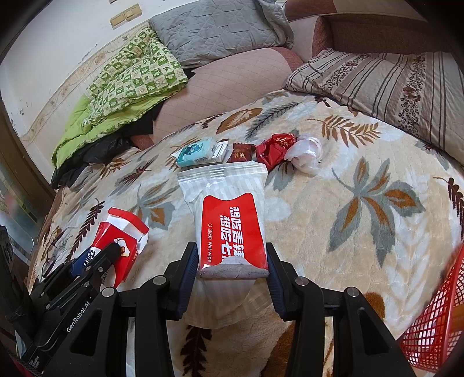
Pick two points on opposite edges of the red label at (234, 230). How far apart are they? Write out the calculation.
True span: about 3.7 cm
Edge pixels: (201, 230), (259, 230)
Apparent span = 259 - 201 = 58 px
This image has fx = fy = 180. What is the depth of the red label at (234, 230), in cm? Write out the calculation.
Distance from the camera = focal length * true span / apparent span = 180 * 3.7 / 58 = 11.5 cm
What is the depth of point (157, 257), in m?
0.222
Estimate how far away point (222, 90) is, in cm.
56.4
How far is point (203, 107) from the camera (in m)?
0.584
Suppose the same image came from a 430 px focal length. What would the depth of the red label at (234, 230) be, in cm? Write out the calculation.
Distance from the camera = focal length * true span / apparent span = 430 * 3.7 / 58 = 27.4 cm
